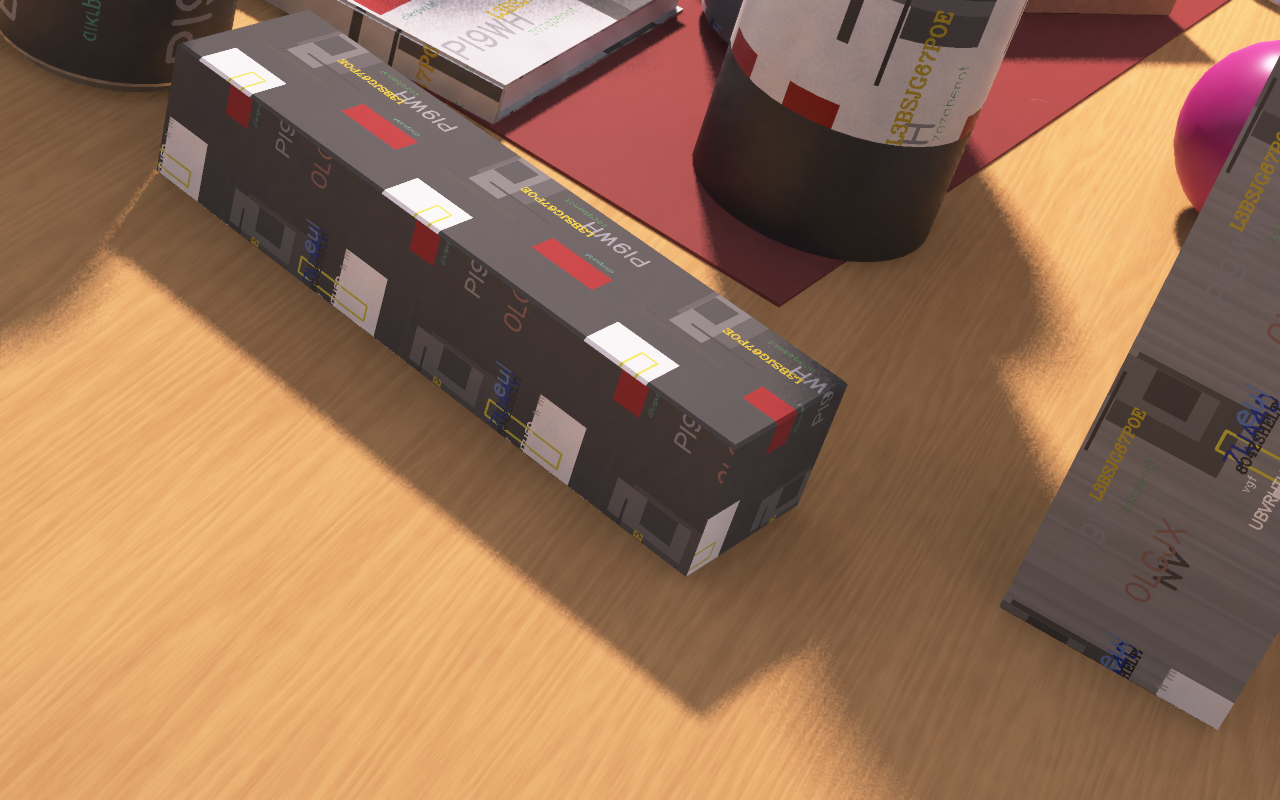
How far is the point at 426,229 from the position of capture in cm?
50.1

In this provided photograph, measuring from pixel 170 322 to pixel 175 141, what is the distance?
63 millimetres

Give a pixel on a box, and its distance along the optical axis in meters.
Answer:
(499, 285), 0.492 meters

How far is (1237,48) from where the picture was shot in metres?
0.831

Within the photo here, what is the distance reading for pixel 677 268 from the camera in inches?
20.25

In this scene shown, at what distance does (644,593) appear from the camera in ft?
1.567

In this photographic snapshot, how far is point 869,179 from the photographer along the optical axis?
23.61 inches

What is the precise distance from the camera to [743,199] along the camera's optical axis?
2.015 ft

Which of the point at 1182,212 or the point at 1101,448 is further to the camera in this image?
the point at 1182,212

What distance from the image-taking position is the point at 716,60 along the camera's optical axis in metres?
0.696

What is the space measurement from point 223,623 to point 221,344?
0.311 feet

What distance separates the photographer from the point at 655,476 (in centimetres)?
48.1

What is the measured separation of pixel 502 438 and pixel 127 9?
16.3 cm

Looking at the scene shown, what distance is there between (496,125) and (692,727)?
0.237 m

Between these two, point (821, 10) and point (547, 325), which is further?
point (821, 10)

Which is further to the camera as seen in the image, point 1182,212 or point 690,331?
point 1182,212

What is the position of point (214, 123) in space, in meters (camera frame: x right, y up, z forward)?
(-0.108, 0.070, 0.536)

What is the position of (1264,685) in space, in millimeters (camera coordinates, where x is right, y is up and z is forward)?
(151, -69, 513)
